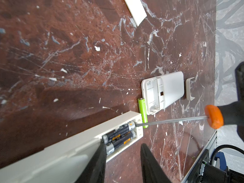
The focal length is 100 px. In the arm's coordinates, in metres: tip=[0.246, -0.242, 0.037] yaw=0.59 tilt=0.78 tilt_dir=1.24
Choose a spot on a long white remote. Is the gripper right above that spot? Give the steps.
Long white remote: at (65, 148)
Where the gripper would land: (114, 145)
Gap right in the image ≈ -0.043 m
Gap up in the image ≈ 0.007 m, ignoring height (the point only appears below the landing spot because of the viewpoint)
Image right, in the arm's axes = (cos(yaw), sin(yaw)) = (cos(0.59), sin(0.59)) = (0.831, 0.556)
Image up, in the arm's axes = (-sin(yaw), cos(yaw)) = (-0.556, 0.831)
Move = gap right × image right + gap up × image up = -0.043 × (0.831, 0.556) + 0.007 × (-0.556, 0.831) = (-0.040, -0.018) m
New position = tip + move = (0.246, -0.242) + (-0.040, -0.018) = (0.206, -0.260) m
Distance to move = √((-0.040)² + (-0.018)²) = 0.044 m
Lined up (within 0.02 m)? 0.044 ≥ 0.02, so no
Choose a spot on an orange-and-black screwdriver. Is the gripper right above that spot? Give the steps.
Orange-and-black screwdriver: at (230, 113)
Where the gripper would land: (114, 145)
Gap right in the image ≈ 0.058 m
Gap up in the image ≈ 0.035 m
Image right, in the arm's axes = (cos(yaw), sin(yaw)) = (cos(0.59), sin(0.59)) = (0.831, 0.556)
Image up, in the arm's axes = (-sin(yaw), cos(yaw)) = (-0.556, 0.831)
Move = gap right × image right + gap up × image up = 0.058 × (0.831, 0.556) + 0.035 × (-0.556, 0.831) = (0.029, 0.061) m
New position = tip + move = (0.246, -0.242) + (0.029, 0.061) = (0.275, -0.181) m
Distance to move = √(0.029² + 0.061²) = 0.068 m
Lined up (within 0.02 m)? 0.068 ≥ 0.02, so no
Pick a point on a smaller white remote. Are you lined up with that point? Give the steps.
Smaller white remote: at (166, 90)
Where the gripper would land: (114, 145)
Gap right in the image ≈ 0.113 m
Gap up in the image ≈ 0.050 m
Image right, in the arm's axes = (cos(yaw), sin(yaw)) = (cos(0.59), sin(0.59)) = (0.831, 0.556)
Image up, in the arm's axes = (-sin(yaw), cos(yaw)) = (-0.556, 0.831)
Move = gap right × image right + gap up × image up = 0.113 × (0.831, 0.556) + 0.050 × (-0.556, 0.831) = (0.066, 0.104) m
New position = tip + move = (0.246, -0.242) + (0.066, 0.104) = (0.312, -0.138) m
Distance to move = √(0.066² + 0.104²) = 0.123 m
Lined up (within 0.02 m)? 0.123 ≥ 0.02, so no
